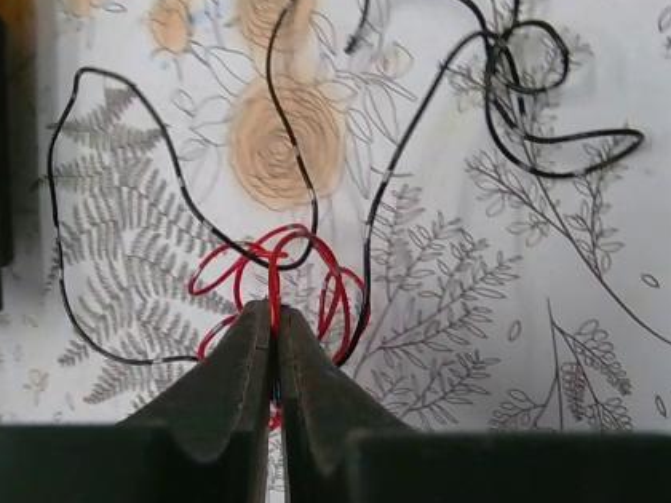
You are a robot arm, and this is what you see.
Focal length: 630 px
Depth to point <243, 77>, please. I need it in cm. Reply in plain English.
Close to 18.9 cm.
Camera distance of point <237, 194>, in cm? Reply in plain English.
The depth is 19.7 cm.
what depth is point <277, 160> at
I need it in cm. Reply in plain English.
Point <277, 160> sits about 18.9 cm away.
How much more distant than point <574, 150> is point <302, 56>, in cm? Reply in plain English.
Looks like 2.7 cm.
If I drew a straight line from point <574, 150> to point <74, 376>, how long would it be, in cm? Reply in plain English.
Close to 20.3 cm.
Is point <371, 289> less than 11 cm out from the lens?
no
